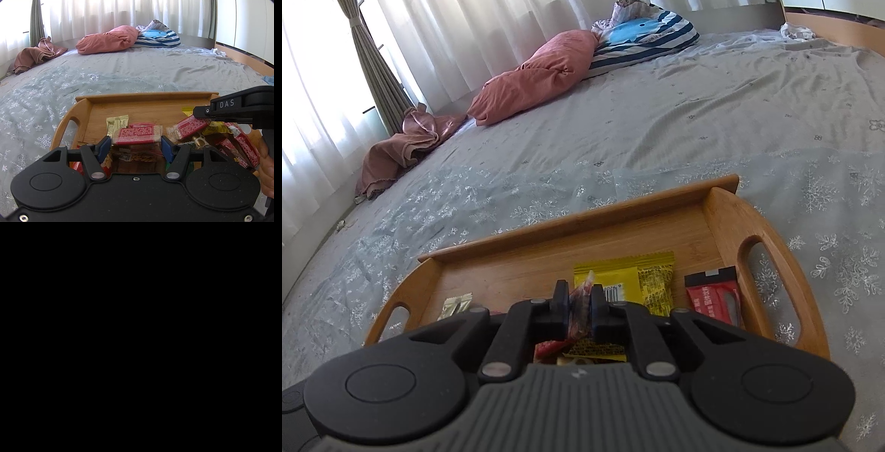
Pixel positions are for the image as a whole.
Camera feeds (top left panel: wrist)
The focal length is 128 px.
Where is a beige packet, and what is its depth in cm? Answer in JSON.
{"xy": [117, 124], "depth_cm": 23.4}
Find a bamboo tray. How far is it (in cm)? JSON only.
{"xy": [147, 96], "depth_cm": 29.6}
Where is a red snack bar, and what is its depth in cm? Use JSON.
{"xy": [137, 135], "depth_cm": 15.7}
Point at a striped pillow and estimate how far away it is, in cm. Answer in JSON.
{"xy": [157, 37], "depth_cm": 107.3}
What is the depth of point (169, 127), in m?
0.221
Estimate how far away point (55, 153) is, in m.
0.079
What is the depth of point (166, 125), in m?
0.233
